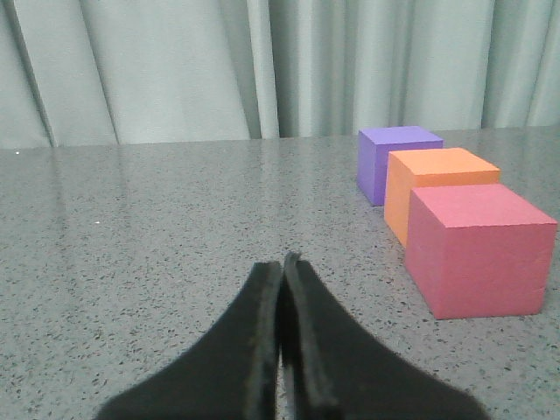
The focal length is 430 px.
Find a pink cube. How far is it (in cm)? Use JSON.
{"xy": [481, 242], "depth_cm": 22.9}
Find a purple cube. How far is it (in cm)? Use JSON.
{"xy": [378, 142], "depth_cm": 38.3}
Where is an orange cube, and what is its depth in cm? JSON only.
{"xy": [429, 166], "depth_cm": 30.7}
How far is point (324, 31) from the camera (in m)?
0.59
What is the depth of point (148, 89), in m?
0.61
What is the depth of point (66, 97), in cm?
60.6
